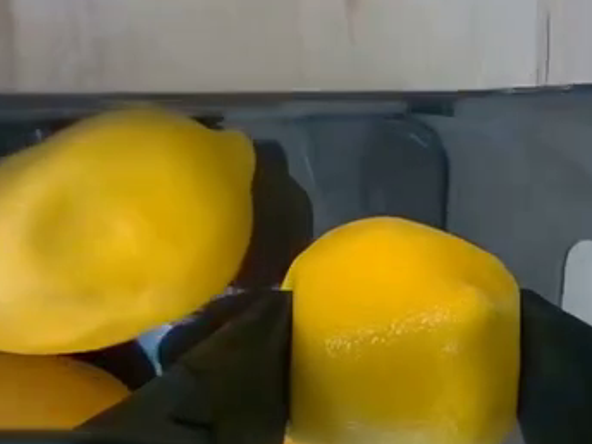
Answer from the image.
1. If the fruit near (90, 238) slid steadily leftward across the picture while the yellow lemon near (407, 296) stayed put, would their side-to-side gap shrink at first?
no
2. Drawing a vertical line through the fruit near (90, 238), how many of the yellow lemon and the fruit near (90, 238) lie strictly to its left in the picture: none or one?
none
